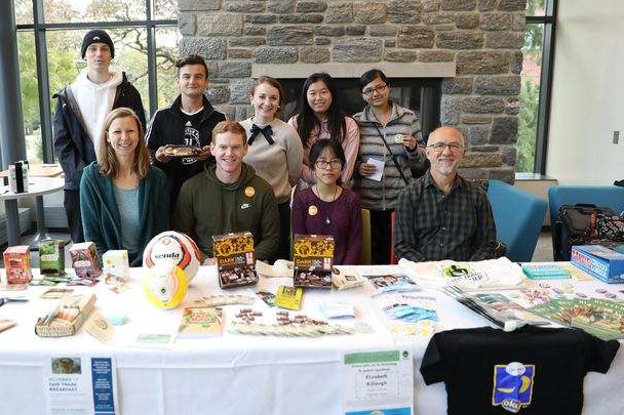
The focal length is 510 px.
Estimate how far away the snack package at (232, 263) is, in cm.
173.0
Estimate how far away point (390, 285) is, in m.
1.749
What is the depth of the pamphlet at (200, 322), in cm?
145.1
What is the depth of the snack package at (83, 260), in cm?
181.6
